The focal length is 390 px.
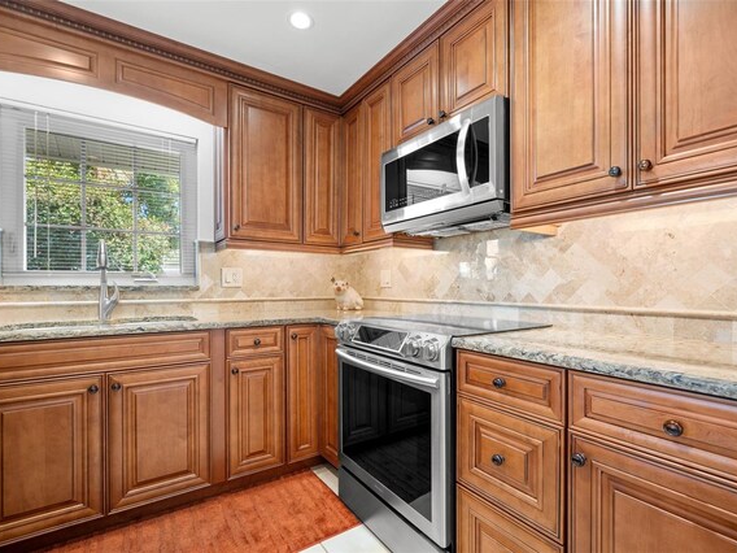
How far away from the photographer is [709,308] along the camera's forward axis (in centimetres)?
129

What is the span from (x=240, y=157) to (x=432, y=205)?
1294 millimetres

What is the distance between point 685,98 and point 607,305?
785mm

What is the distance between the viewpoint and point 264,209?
249 centimetres

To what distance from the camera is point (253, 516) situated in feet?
6.29

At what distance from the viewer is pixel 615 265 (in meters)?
1.54

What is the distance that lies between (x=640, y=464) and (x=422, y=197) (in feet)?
4.46

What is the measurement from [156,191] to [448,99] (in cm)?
188

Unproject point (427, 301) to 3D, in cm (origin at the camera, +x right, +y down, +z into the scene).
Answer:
(37, 16, 242)

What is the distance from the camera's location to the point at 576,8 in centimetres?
134

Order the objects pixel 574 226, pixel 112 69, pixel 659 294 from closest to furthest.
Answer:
1. pixel 659 294
2. pixel 574 226
3. pixel 112 69

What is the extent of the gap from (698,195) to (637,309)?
0.52 meters

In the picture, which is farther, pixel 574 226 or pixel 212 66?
pixel 212 66

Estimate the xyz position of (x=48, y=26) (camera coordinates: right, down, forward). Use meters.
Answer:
(-1.55, -1.21, 1.90)

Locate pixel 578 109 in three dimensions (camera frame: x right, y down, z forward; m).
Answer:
(0.74, -0.59, 1.34)

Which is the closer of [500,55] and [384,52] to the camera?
[500,55]

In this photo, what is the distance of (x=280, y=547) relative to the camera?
1.69 meters

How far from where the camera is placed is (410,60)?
83.5 inches

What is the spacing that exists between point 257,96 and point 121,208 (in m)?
1.09

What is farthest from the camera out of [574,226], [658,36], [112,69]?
[112,69]

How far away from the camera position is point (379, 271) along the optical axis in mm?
2839

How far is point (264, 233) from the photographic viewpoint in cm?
248

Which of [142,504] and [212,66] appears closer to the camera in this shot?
[142,504]
